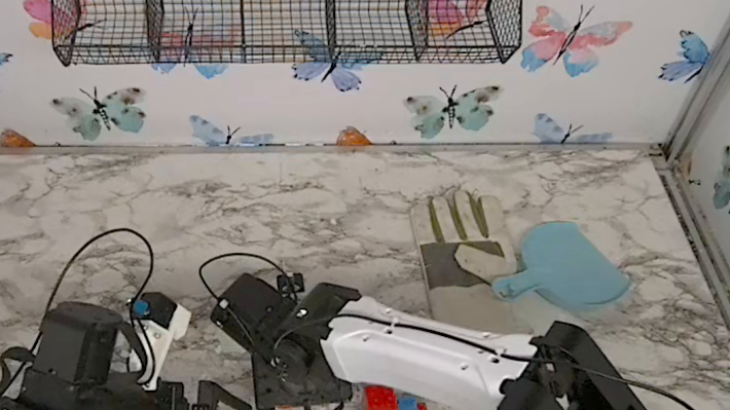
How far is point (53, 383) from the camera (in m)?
0.632
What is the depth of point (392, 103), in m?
1.217
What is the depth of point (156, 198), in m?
1.173
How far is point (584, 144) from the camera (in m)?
1.265
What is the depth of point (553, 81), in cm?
117.0
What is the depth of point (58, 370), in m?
0.631
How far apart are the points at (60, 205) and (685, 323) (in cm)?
89.4
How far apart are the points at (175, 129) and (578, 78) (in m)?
0.624
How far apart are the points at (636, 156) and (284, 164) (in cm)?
55.9
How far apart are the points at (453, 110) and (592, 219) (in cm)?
26.5
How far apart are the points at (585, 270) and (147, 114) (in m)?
0.696
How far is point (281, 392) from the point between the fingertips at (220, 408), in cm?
7.6
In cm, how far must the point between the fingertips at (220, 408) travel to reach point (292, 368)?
14.5
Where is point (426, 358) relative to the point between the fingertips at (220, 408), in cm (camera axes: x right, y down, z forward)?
17.1, -8.8, -20.7
